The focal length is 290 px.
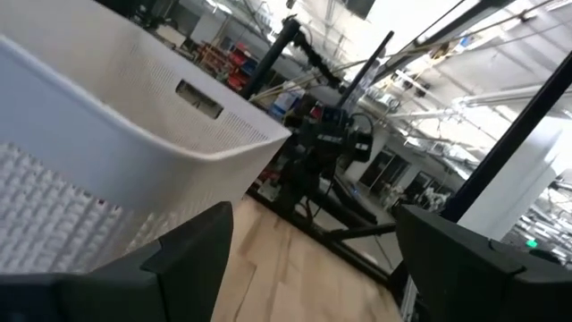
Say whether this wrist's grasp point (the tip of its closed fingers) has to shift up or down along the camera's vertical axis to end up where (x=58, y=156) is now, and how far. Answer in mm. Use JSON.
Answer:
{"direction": "up", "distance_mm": 21}

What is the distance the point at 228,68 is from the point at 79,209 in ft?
15.752

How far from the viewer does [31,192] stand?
0.293 ft

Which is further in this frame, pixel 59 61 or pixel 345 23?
pixel 345 23

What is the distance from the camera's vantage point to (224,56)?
4.548 m

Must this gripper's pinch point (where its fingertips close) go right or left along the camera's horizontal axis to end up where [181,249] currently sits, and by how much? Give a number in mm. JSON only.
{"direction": "left", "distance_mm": 35}

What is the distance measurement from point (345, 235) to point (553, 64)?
13.339 feet

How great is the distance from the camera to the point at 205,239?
7.9cm

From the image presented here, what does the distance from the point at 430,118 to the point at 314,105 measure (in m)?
4.871

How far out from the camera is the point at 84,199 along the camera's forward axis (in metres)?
0.089

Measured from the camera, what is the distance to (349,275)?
0.658 meters

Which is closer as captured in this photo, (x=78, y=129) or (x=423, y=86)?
(x=78, y=129)

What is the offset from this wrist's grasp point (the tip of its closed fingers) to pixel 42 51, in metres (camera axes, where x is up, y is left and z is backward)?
(0.138, 0.269, -0.191)

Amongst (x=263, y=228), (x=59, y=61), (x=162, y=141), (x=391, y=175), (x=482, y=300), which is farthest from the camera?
(x=391, y=175)

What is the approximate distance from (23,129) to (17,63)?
18 mm

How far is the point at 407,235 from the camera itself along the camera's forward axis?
9.6cm

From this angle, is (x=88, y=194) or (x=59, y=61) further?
(x=59, y=61)

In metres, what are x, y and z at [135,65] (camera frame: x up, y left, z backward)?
(0.145, 0.226, -0.424)

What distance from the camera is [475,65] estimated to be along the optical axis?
4.127 m

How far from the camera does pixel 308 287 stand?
0.503 m

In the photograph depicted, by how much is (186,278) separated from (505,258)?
7.4 centimetres

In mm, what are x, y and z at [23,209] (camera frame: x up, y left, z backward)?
(-14, 84, -91)

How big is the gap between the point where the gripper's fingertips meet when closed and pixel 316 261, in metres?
0.546

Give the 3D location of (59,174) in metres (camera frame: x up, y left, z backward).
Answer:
(-0.003, 0.069, -0.087)

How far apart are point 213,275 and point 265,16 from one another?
195.25 inches

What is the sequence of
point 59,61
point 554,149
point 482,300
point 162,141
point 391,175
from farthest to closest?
1. point 391,175
2. point 554,149
3. point 59,61
4. point 162,141
5. point 482,300

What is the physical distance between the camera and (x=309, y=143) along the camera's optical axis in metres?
0.651
